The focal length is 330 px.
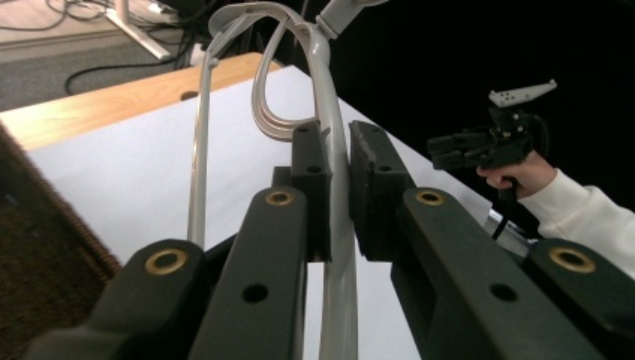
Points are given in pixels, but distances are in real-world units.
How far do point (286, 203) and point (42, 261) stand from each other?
1.091 feet

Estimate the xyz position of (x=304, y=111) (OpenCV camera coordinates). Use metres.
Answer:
(-0.025, -0.130, 0.620)

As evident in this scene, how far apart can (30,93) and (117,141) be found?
127.4 cm

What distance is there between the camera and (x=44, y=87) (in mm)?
1330

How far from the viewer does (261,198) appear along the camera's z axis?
8.1 cm

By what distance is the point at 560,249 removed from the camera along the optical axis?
0.215 ft

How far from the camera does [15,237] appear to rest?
301 millimetres

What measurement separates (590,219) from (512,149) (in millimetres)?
141

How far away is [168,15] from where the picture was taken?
202.2 centimetres

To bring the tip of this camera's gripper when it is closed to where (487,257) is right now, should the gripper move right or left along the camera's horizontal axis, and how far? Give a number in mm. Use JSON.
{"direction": "right", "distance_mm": 27}

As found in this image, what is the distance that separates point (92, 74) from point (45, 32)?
14.90 inches

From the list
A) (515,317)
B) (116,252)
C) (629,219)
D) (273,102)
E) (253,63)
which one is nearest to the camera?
(515,317)

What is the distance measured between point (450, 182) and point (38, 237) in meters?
0.609

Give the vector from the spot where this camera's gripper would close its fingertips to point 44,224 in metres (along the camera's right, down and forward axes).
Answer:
(-0.259, 0.045, 0.192)

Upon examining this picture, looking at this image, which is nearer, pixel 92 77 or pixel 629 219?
pixel 629 219

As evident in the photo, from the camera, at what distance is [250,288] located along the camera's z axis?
5.5 centimetres

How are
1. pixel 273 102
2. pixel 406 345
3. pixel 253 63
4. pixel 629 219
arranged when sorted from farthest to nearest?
1. pixel 253 63
2. pixel 273 102
3. pixel 629 219
4. pixel 406 345

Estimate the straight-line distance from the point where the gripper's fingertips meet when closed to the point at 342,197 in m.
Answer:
0.012

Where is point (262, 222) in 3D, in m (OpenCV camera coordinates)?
(-0.012, 0.009, 0.072)

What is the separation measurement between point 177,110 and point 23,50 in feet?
4.975

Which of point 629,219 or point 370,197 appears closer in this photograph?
point 370,197

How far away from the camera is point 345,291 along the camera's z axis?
0.097m

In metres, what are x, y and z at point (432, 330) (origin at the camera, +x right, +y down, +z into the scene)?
(0.024, 0.031, 0.067)

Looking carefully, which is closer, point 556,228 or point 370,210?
point 370,210

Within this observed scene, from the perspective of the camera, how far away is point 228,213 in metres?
0.401

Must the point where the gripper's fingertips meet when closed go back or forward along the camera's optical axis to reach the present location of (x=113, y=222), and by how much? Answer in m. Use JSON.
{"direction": "forward", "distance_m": 0.235}

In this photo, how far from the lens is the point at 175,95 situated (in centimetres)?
56.4
